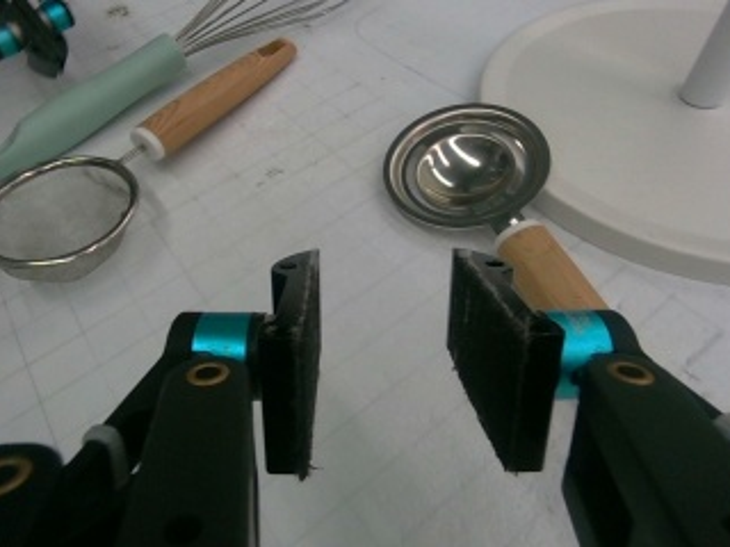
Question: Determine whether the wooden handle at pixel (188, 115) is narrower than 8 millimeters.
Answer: No

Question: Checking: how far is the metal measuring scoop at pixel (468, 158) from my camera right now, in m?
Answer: It's 0.226 meters away.

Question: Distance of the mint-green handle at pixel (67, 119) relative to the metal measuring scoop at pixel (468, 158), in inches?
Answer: About 8.5 inches, straight-line.

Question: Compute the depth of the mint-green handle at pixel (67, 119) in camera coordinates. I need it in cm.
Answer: Roughly 27.0 centimeters from the viewpoint.

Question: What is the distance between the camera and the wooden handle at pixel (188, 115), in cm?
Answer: The depth is 25.1 centimeters.

